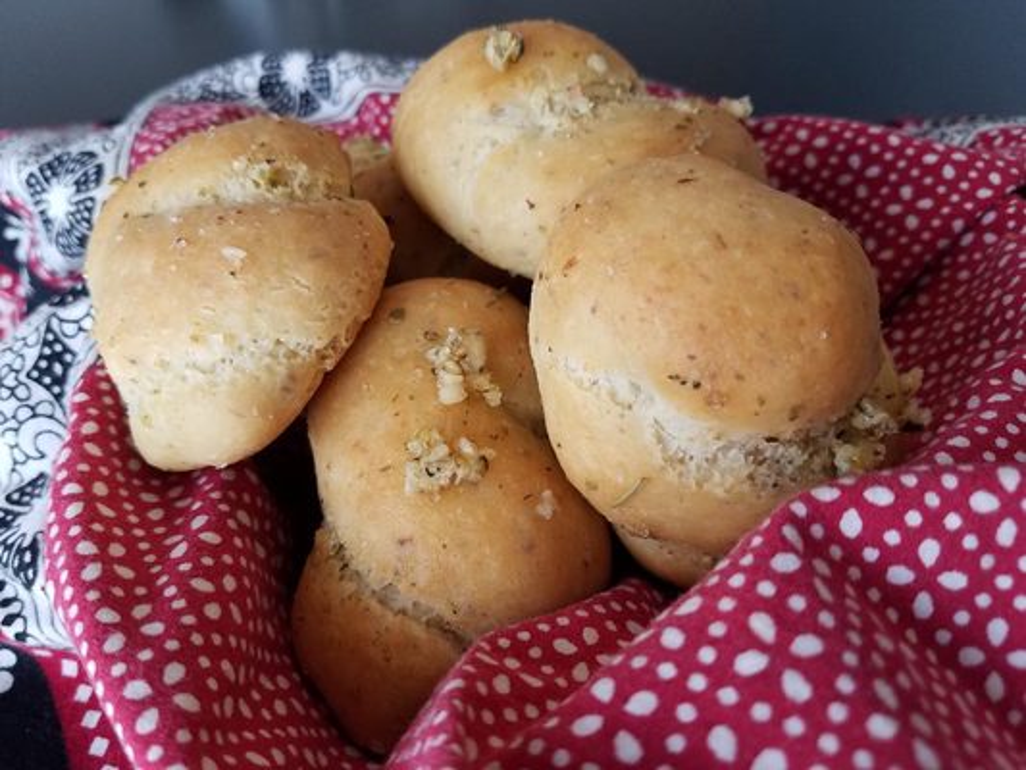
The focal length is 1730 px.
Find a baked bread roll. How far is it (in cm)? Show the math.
Pixel: (432, 503)
Endpoints: (385, 749), (474, 283)
Span in the image = √((474 − 385)² + (749 − 283)²) = 474 px
Real span ≈ 10.0 cm
Distance = focal length × real span ÷ span in the image = 1730 × 10.0 ÷ 474 = 36.5 cm
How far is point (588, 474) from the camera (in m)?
0.355
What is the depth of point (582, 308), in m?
0.343
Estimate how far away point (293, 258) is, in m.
0.369
